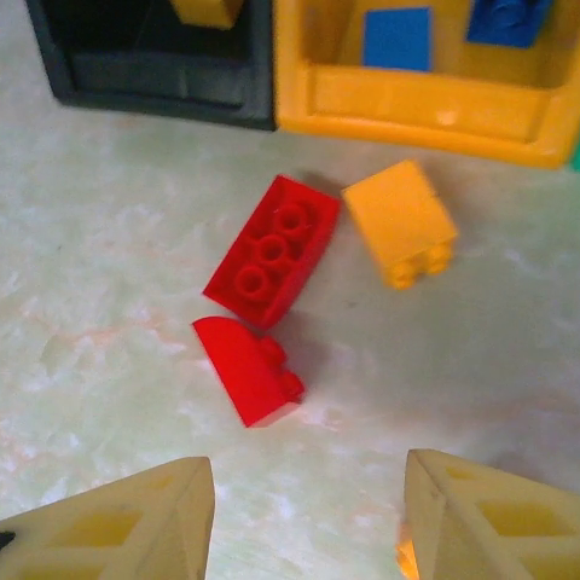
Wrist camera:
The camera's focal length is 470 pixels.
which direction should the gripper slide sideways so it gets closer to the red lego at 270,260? left
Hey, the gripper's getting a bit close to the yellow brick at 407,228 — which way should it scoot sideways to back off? left
